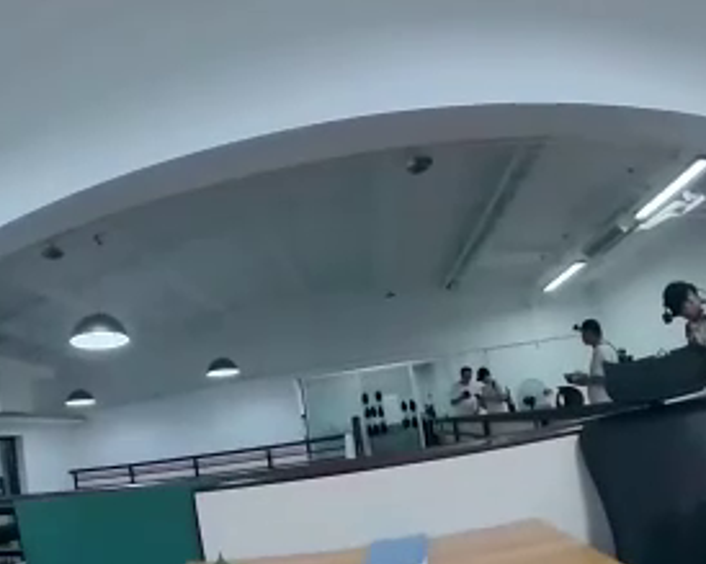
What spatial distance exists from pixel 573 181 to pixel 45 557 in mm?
5378

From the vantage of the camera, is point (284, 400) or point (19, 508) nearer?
point (19, 508)

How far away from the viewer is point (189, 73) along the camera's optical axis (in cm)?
158.0

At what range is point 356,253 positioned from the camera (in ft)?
17.88

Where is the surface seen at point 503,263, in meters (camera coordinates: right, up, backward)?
(2.327, 0.335, -6.030)

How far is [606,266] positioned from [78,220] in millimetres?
6761

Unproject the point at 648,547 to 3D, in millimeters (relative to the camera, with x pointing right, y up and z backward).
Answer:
(794, -624, -726)

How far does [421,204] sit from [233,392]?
365.5cm

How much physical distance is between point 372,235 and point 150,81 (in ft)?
12.14

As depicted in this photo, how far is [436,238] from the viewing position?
5.37m

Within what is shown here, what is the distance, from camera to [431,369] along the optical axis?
5.63m

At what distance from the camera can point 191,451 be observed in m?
5.01

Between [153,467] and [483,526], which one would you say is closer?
[483,526]

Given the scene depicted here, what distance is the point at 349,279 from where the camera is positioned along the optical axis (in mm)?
5867

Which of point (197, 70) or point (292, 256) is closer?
point (197, 70)

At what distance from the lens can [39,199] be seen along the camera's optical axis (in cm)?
141.3

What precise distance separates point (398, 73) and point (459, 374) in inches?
185.51

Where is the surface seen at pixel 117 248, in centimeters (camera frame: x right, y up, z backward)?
(-264.6, 49.1, -407.3)

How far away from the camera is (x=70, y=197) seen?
4.614 ft

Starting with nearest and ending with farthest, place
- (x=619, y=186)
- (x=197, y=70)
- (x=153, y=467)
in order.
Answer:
(x=197, y=70) < (x=619, y=186) < (x=153, y=467)

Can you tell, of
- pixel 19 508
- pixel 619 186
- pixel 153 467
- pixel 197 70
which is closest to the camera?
pixel 19 508

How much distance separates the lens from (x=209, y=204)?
3.90 metres

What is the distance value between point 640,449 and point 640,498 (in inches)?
5.31
